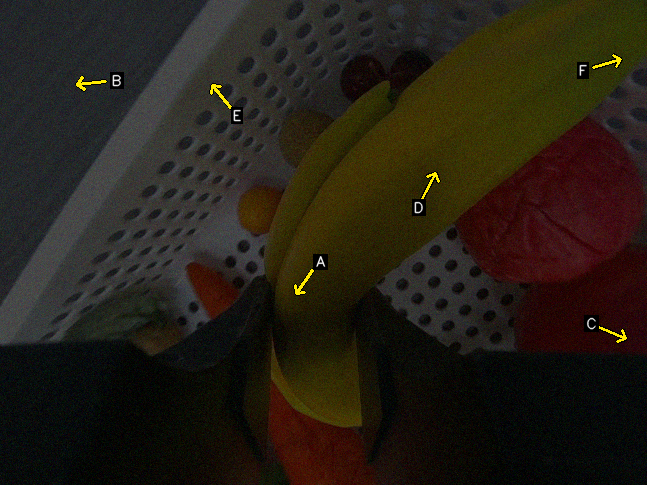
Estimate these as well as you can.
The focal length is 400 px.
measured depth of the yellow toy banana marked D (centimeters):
9
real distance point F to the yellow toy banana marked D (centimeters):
5
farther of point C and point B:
point B
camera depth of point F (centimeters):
9
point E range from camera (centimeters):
13
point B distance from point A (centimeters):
19
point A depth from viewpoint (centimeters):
12
